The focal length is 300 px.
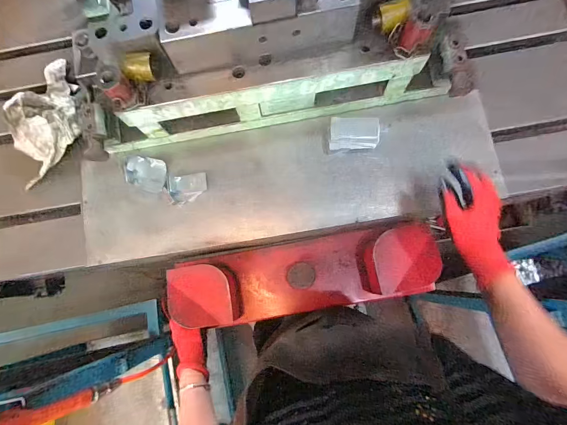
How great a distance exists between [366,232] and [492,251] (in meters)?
0.25

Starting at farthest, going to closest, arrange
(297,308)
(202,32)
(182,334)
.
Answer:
(297,308)
(182,334)
(202,32)

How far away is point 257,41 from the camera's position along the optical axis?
1.488ft

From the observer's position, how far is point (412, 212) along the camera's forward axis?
56.2cm

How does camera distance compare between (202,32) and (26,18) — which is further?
(26,18)

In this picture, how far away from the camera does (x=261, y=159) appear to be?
59.6 cm

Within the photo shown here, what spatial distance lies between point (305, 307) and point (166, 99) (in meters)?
0.48

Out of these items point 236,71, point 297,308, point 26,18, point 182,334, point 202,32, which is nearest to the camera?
point 202,32

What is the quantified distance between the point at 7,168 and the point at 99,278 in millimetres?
658

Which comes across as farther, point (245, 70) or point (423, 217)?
point (423, 217)

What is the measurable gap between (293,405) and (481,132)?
601mm

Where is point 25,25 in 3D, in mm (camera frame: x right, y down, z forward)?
(-637, -458, 751)

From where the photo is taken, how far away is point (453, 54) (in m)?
0.53

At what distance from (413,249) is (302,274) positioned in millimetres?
230

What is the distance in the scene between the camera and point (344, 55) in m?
0.49

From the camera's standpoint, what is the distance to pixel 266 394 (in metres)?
0.26

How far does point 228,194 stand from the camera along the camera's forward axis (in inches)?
23.31

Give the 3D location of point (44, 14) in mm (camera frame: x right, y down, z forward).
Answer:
(-599, -494, 764)

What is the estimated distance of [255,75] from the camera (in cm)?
49.7

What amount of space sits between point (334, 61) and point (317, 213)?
261 millimetres

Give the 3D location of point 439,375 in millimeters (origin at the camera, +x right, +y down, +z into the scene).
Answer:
(131, 138, 247)

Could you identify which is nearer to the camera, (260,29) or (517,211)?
(260,29)

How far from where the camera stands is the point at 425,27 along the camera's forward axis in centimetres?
44.0
